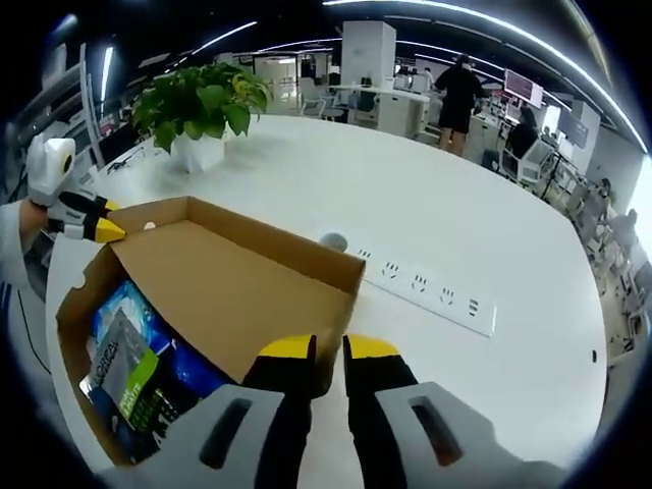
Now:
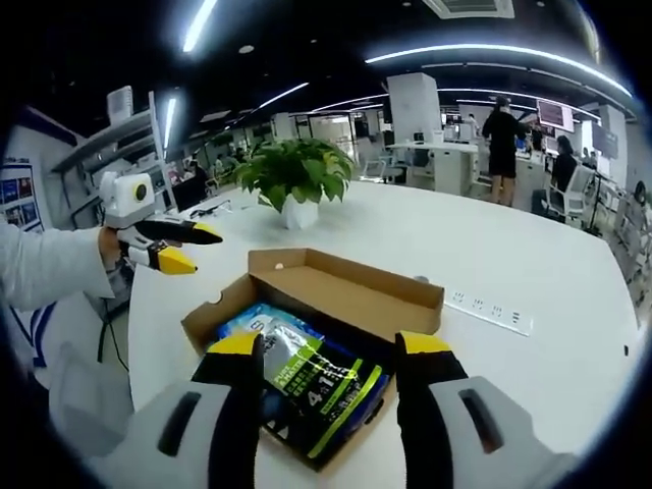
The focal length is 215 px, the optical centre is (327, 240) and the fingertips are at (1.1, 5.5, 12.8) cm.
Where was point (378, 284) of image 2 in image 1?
[280, 253]
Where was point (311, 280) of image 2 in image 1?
[188, 243]
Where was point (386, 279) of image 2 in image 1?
[291, 247]
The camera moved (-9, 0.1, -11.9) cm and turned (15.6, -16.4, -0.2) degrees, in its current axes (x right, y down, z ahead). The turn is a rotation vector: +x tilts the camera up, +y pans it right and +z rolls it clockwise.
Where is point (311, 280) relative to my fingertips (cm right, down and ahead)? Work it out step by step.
Match in image 1: (188, 243)
Lens distortion: too large to triangulate
Depth by eye ≈ 37.9 cm
Right of the camera = (x - centre x) * depth / focal length = (311 - 327) * 37.9 / 215 = -2.8 cm
Down from the camera = (y - centre y) * depth / focal length = (280 - 240) * 37.9 / 215 = 7.1 cm
Offset = (right, down, depth) - fingertips = (-2.8, 7.1, 37.9) - (1.1, 5.5, 12.8) = (-3.9, 1.6, 25.1) cm
Would closing now pinch that exact spot? no
